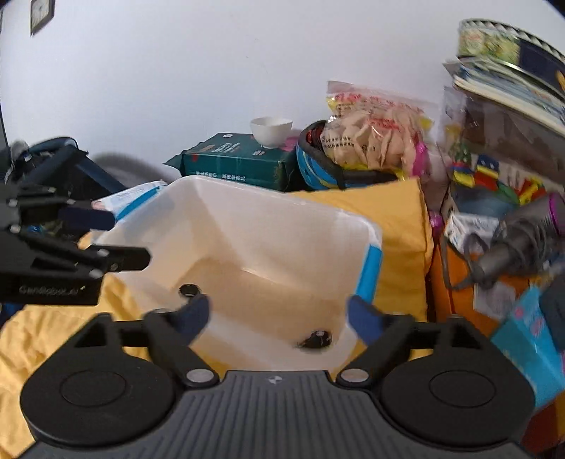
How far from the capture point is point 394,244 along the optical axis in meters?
0.391

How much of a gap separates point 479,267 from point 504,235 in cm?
7.0

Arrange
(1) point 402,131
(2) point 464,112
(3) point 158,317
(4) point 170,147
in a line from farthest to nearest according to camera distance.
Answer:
1. (4) point 170,147
2. (1) point 402,131
3. (2) point 464,112
4. (3) point 158,317

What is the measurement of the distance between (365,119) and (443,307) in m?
0.383

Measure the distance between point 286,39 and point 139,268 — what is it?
64.2cm

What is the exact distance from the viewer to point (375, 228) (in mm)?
258

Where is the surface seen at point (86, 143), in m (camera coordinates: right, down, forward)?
(-0.916, -0.447, 0.934)

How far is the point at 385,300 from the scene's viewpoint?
0.345m

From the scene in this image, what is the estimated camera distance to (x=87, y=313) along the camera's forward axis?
303 mm

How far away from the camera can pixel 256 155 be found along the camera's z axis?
563 millimetres

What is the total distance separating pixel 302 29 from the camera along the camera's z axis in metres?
0.497

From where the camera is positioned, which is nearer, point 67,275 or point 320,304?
point 67,275

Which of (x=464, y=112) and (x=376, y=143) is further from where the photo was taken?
(x=376, y=143)

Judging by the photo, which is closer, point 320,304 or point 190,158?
point 320,304

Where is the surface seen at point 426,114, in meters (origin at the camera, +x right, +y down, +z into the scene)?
(0.362, -0.308, 0.529)

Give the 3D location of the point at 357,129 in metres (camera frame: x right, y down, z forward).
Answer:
(0.153, -0.218, 0.478)

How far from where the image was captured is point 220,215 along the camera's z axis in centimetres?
36.1

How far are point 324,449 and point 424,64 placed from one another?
0.702 metres

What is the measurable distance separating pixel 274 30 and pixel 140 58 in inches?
18.50

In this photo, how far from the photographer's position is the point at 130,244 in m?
0.278

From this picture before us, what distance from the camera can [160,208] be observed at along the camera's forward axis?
1.037 ft

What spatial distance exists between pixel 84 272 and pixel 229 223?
256 millimetres

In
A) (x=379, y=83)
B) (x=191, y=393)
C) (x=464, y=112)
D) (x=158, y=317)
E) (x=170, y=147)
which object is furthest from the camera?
(x=170, y=147)
